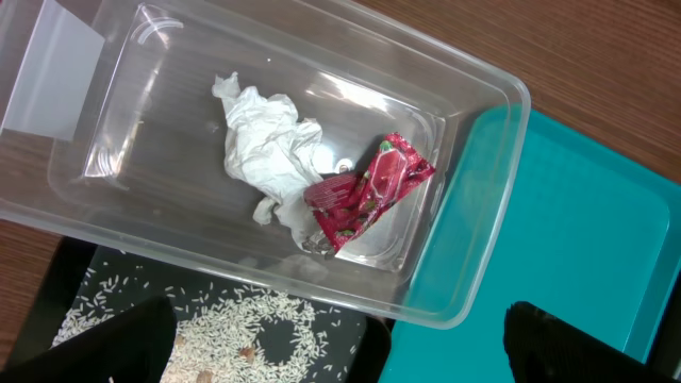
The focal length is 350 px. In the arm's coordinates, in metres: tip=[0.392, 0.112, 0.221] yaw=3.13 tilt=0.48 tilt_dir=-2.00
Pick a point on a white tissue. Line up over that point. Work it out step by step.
White tissue: pixel (270, 143)
Going straight down, the gripper lands at: (291, 227)
Gap right in the picture ~ -0.018 m
Gap up in the picture ~ 0.067 m
Picture right, in the arm's axes = (cos(yaw), sin(yaw)) = (cos(3.13), sin(3.13)) = (-1.000, 0.012)
Picture up, in the arm's axes = (-sin(yaw), cos(yaw)) = (-0.012, -1.000)
Move = gap right * picture right + gap up * picture up = -0.018 * (-1.000, 0.012) + 0.067 * (-0.012, -1.000) = (0.017, -0.067) m
Goal = tip + move = (0.392, 0.112) + (0.017, -0.067) = (0.409, 0.045) m
Distance to move = sqrt(0.017**2 + (-0.067)**2) = 0.069 m
Lined up before moving (within 0.02 m)? 0.069 >= 0.02, so no
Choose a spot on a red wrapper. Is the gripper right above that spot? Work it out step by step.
Red wrapper: pixel (351, 198)
Going straight down, the gripper lands at: (291, 227)
Gap right in the picture ~ 0.049 m
Gap up in the picture ~ 0.025 m
Picture right, in the arm's axes = (cos(yaw), sin(yaw)) = (cos(3.13), sin(3.13)) = (-1.000, 0.012)
Picture up, in the arm's axes = (-sin(yaw), cos(yaw)) = (-0.012, -1.000)
Move = gap right * picture right + gap up * picture up = 0.049 * (-1.000, 0.012) + 0.025 * (-0.012, -1.000) = (-0.049, -0.024) m
Goal = tip + move = (0.392, 0.112) + (-0.049, -0.024) = (0.343, 0.088) m
Distance to move = sqrt((-0.049)**2 + (-0.024)**2) = 0.055 m
Lined up (within 0.02 m)? 0.055 >= 0.02, so no
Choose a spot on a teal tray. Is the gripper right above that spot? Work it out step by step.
Teal tray: pixel (585, 260)
Going straight down, the gripper lands at: (291, 227)
Gap right in the picture ~ 0.330 m
Gap up in the picture ~ -0.045 m
Picture right, in the arm's axes = (cos(yaw), sin(yaw)) = (cos(3.13), sin(3.13)) = (-1.000, 0.012)
Picture up, in the arm's axes = (-sin(yaw), cos(yaw)) = (-0.012, -1.000)
Move = gap right * picture right + gap up * picture up = 0.330 * (-1.000, 0.012) + (-0.045) * (-0.012, -1.000) = (-0.329, 0.049) m
Goal = tip + move = (0.392, 0.112) + (-0.329, 0.049) = (0.063, 0.161) m
Distance to move = sqrt((-0.329)**2 + 0.049**2) = 0.333 m
Lined up (within 0.02 m)? 0.333 >= 0.02, so no
